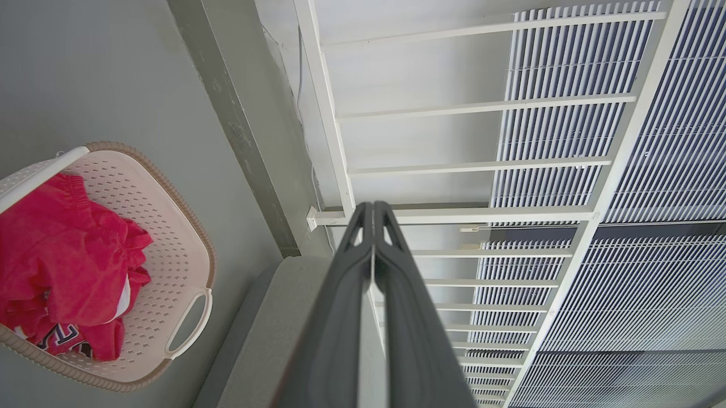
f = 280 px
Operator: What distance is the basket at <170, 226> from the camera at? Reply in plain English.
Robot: Looking through the camera, the basket at <170, 226> is about 42.5 cm away.
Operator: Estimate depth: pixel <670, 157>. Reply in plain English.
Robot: Relative to the camera, pixel <670, 157> sits at a depth of 80.0 cm.
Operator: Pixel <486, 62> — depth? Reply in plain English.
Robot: The z-distance from the camera to pixel <486, 62> is 84.9 cm.
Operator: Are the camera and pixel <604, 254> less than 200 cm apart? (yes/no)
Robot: yes
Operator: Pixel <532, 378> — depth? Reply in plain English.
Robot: The picture puts pixel <532, 378> at a depth of 147.5 cm.
